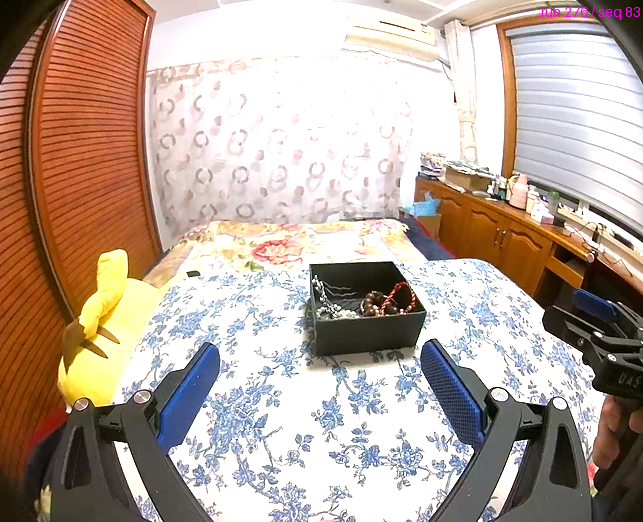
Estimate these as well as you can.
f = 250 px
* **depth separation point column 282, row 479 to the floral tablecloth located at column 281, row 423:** 2.1 inches
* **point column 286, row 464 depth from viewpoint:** 6.3 inches
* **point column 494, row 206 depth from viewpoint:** 52.1 inches
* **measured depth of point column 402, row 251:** 48.1 inches
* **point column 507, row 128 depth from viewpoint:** 54.3 inches
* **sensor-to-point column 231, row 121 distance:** 68.2 inches
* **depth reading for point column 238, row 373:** 9.9 inches
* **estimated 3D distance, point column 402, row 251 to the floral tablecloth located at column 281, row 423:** 44.7 inches
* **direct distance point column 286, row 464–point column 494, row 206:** 68.2 inches
